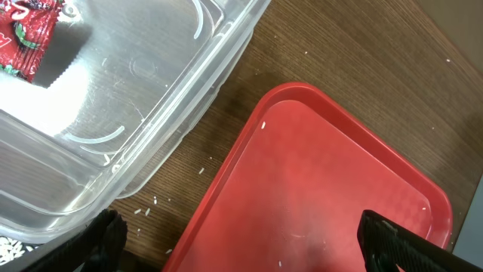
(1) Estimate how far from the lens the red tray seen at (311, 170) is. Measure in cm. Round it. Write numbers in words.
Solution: twenty-four centimetres
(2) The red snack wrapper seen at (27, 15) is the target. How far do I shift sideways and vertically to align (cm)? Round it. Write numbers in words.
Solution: twelve centimetres to the left, seven centimetres up
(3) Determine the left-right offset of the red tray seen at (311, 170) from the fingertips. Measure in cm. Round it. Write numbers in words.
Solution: seven centimetres to the right
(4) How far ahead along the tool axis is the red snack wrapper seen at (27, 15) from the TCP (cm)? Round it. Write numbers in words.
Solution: eight centimetres
